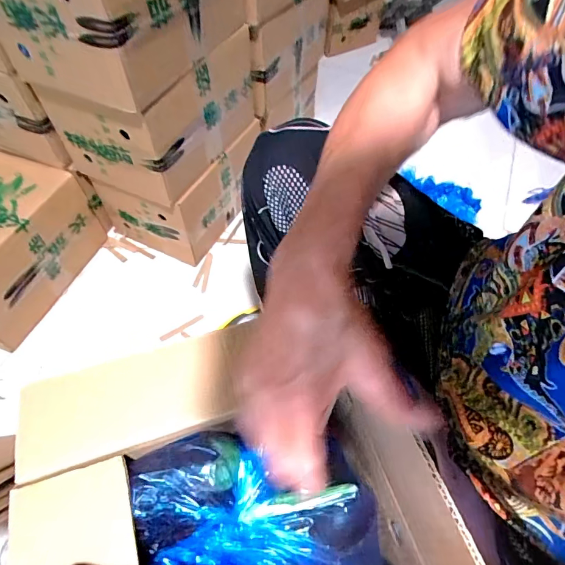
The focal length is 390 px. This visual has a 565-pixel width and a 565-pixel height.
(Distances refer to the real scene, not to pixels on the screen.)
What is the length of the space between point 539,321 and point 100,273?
761 millimetres

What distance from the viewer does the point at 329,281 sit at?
0.746ft

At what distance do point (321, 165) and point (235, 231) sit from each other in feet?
1.989

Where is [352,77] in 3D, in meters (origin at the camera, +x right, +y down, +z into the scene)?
(0.254, -0.747, 1.427)

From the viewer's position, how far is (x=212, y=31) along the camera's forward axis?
58.5 centimetres

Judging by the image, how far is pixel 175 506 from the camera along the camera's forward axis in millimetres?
319

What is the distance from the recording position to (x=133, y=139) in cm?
56.6

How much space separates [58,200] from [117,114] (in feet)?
0.778

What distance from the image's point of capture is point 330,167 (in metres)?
0.269

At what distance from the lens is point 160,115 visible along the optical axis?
1.848 feet

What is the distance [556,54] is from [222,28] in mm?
532

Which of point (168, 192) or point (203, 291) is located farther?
point (203, 291)

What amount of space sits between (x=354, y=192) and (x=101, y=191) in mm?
635

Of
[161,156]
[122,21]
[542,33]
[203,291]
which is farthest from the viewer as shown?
[203,291]

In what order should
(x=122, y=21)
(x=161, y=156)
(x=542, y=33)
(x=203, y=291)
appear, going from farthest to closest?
1. (x=203, y=291)
2. (x=161, y=156)
3. (x=122, y=21)
4. (x=542, y=33)

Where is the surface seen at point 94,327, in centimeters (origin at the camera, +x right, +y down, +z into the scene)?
(-35.5, 8.4, 73.8)

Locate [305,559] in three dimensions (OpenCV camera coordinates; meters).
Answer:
(0.019, 0.219, 0.310)

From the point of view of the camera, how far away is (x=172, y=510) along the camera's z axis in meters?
0.320

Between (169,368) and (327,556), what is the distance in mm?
208

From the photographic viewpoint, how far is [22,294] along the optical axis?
669mm

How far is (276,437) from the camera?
257 millimetres

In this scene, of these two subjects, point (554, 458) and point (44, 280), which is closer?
point (554, 458)

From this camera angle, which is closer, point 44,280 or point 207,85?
point 207,85
